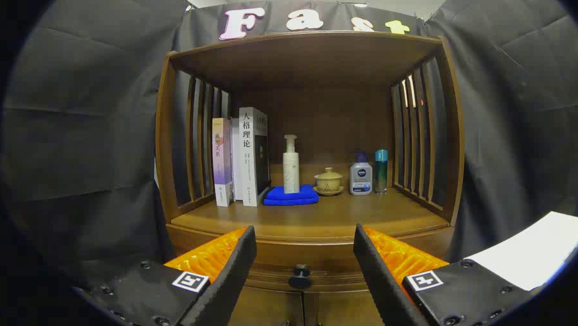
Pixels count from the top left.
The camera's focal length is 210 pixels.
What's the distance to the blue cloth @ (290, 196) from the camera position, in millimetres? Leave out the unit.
508
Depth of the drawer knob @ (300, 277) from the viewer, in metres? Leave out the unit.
0.294
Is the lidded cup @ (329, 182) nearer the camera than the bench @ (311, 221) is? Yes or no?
no
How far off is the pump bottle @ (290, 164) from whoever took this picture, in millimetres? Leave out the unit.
557
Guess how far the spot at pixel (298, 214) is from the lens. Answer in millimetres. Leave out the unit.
438
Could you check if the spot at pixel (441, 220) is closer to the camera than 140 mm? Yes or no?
no
